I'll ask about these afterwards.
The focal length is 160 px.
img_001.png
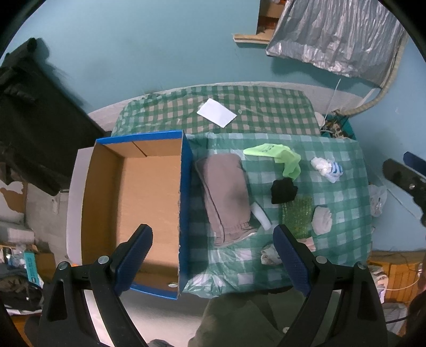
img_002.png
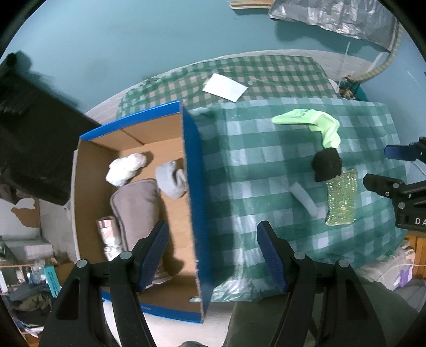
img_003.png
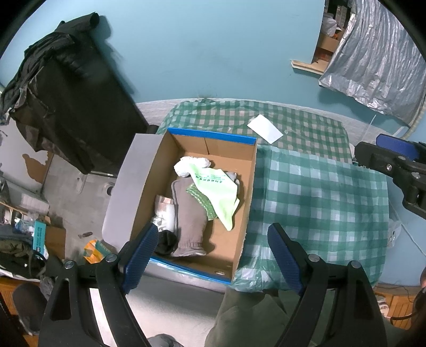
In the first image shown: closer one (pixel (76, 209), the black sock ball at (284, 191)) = the black sock ball at (284, 191)
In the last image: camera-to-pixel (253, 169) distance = 13.0in
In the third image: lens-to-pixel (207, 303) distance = 25.2in
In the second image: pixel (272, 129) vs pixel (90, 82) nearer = pixel (272, 129)
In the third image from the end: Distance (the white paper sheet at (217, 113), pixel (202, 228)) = 24.9in
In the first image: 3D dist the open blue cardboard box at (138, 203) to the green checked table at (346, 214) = 21.5in
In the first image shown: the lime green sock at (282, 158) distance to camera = 13.9in
